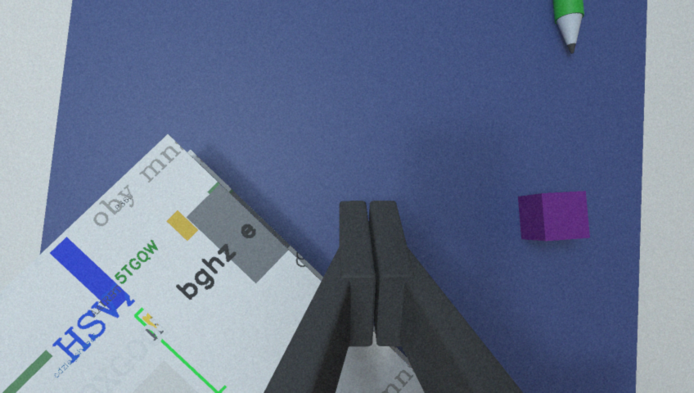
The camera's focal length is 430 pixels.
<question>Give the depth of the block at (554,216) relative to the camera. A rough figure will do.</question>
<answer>~7in</answer>
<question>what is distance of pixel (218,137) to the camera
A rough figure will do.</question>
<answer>~7in</answer>
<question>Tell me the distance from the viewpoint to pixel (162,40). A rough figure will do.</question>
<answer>~7in</answer>
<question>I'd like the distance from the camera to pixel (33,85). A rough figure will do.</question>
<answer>~7in</answer>
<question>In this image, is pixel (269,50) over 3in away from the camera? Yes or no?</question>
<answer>yes</answer>
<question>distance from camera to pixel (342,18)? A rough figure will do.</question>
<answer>~7in</answer>
